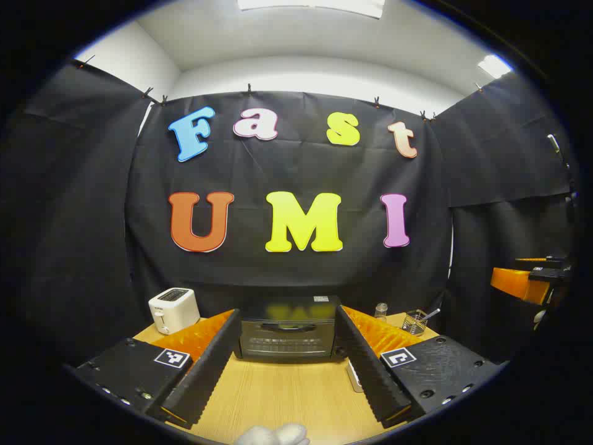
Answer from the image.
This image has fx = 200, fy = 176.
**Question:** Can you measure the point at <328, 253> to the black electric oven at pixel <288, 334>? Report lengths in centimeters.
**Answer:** 45.3

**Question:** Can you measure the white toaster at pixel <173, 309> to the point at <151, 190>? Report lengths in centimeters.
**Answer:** 59.7

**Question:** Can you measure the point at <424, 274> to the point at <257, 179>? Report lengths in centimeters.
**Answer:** 97.9

